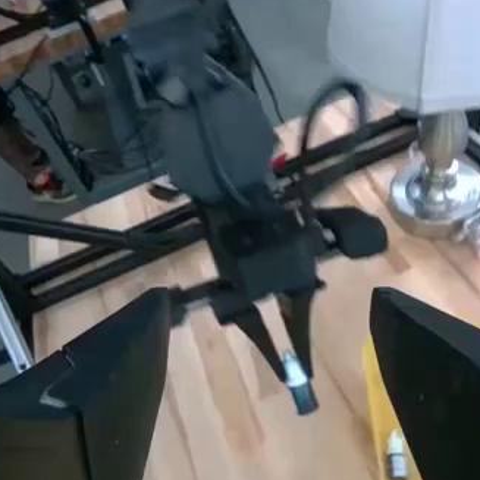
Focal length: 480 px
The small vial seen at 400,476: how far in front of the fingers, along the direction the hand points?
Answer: About 25.6 cm along the axis.
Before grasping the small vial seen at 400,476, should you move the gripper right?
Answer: yes
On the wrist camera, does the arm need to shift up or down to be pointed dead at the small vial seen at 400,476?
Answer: Move the hand down.
